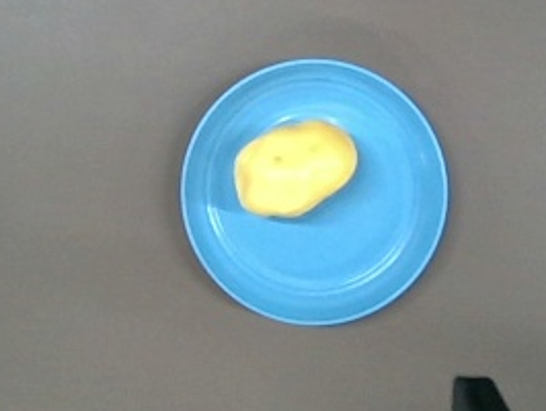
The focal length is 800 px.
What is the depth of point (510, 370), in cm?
61.4
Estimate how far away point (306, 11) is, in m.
0.618
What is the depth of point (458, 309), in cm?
61.5
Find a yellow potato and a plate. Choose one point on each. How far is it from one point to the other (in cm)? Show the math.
Yellow potato: pixel (294, 167), depth ≈ 56.5 cm
Plate: pixel (335, 264), depth ≈ 61.0 cm
Gap across the image ≈ 8.4 cm
Depth gap = 61.0 - 56.5 = 4.5 cm
Distance = sqrt(gap across the image^2 + depth gap^2) = sqrt(8.4^2 + 4.5^2) = 9.5 cm
